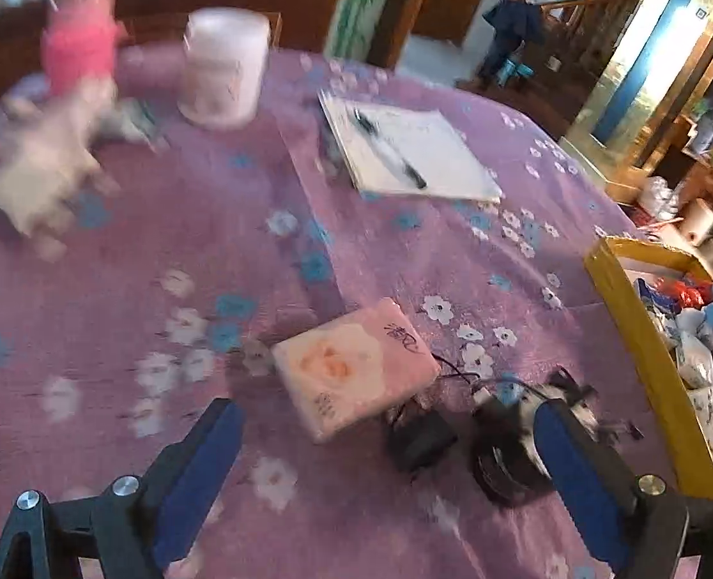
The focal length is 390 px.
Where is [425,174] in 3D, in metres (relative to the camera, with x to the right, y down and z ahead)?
(0.069, -0.119, 0.388)

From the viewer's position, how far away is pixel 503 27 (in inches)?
93.45

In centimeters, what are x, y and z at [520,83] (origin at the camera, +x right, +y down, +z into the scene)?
(141.1, -183.2, 290.8)

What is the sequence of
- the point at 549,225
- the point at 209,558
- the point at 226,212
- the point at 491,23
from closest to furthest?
the point at 209,558, the point at 226,212, the point at 549,225, the point at 491,23

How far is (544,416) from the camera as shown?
0.098m

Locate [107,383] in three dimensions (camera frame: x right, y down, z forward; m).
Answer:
(-0.138, 0.051, 0.179)

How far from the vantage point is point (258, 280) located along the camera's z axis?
0.252 metres

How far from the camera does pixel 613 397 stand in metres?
0.261

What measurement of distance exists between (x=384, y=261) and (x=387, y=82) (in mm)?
381

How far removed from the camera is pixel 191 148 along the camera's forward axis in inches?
12.89

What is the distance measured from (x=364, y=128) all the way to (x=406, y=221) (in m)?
0.155

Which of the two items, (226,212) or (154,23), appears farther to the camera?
(154,23)

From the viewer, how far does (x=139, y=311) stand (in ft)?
0.698

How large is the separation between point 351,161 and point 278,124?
3.87 inches

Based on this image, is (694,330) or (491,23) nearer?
(694,330)

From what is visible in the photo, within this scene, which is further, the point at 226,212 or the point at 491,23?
the point at 491,23

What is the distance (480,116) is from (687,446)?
54.9cm

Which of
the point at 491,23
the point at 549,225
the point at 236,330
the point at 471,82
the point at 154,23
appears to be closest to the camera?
the point at 236,330

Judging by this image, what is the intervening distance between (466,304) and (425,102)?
0.377 metres

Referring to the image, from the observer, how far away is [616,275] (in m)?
0.324

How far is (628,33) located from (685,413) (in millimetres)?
2309

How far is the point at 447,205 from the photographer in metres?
0.365

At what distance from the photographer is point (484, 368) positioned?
0.250 metres
